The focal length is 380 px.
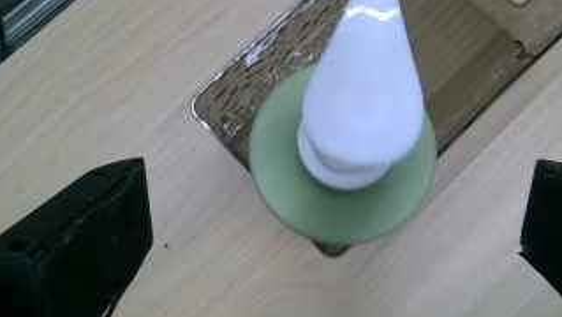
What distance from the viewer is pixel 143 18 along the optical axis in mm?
385

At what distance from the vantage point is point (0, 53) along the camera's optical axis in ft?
3.661

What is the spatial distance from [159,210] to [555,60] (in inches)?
15.38

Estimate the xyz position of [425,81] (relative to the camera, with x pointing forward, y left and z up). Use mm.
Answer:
(346, -134, 71)

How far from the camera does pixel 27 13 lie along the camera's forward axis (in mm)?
1125

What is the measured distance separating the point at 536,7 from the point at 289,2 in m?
0.215

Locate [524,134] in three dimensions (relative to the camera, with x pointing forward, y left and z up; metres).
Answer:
(0.331, -0.219, 0.021)

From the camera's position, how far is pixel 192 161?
36.1 centimetres

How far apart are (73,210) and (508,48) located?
38.5cm

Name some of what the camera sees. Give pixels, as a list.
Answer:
- white pump [365, 81]

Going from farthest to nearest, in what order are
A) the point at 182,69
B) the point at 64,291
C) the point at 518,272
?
the point at 182,69 → the point at 518,272 → the point at 64,291

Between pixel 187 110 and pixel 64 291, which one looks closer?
pixel 64 291

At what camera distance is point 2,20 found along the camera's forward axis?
44.46 inches

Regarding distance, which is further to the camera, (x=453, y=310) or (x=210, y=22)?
(x=210, y=22)

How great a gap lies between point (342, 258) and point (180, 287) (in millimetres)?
146

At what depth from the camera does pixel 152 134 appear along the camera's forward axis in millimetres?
368

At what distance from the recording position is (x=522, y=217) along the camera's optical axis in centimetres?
32.2

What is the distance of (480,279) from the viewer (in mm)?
320
